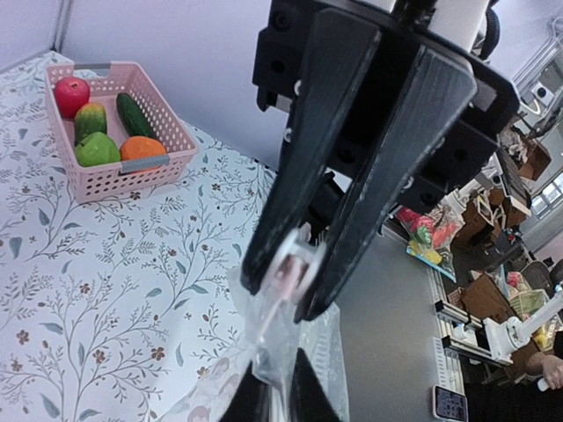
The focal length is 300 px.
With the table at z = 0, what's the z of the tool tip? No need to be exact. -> 11 inches
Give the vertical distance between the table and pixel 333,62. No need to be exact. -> 14 inches
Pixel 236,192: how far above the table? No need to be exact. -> 0 inches
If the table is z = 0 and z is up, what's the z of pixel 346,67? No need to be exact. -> 14 inches
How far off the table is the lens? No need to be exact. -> 15 inches
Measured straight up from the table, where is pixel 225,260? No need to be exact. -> 0 inches
